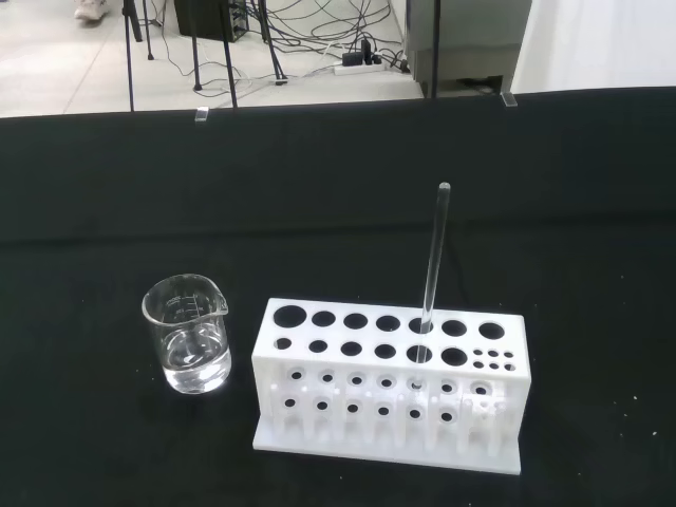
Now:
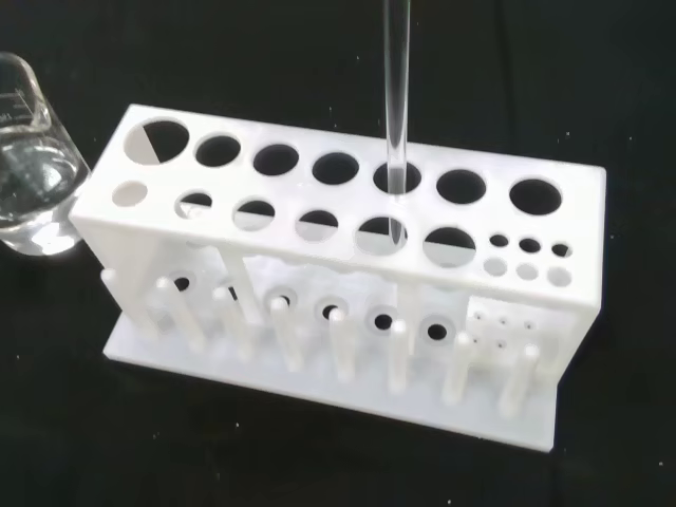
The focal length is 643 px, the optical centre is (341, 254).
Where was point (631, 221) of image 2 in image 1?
[544, 349]
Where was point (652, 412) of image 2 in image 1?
[571, 449]
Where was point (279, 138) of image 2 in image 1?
[355, 310]
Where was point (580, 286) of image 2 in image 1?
[520, 370]
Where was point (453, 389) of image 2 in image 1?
[463, 441]
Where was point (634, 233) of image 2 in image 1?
[547, 356]
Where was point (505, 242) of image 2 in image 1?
[481, 352]
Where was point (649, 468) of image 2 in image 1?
[574, 478]
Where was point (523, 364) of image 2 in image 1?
[499, 415]
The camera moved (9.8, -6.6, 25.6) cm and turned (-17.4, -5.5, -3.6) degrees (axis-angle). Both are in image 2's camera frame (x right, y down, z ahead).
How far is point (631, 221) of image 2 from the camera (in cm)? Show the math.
In image 1: (544, 349)
Lens distortion: small
Corrected for the turn = (544, 349) rotated by (17.4, 5.5, 3.6) degrees = (614, 167)
Disparity in y = 167 − 221 = -54 px
Pixels from centre = 167 − 254 = -87 px
Depth = (focal length × move down − pixels from centre × move ahead) ÷ disparity = (643 × (-6.6) − (-87) × 25.6) ÷ (-54) = (-4243.8 − (-2227.2)) ÷ (-54) = -2016.6 ÷ (-54) = 37.3 cm
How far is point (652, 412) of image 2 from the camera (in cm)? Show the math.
In image 1: (571, 449)
Lens distortion: small
Corrected for the turn = (571, 449) rotated by (17.4, 5.5, 3.6) degrees = (624, 267)
Disparity in y = 267 − 412 = -145 px
Pixels from centre = 267 − 254 = 13 px
Depth = (focal length × move down − pixels from centre × move ahead) ÷ disparity = (643 × (-6.6) − 13 × 25.6) ÷ (-145) = (-4243.8 − 332.8) ÷ (-145) = -4576.6 ÷ (-145) = 31.6 cm
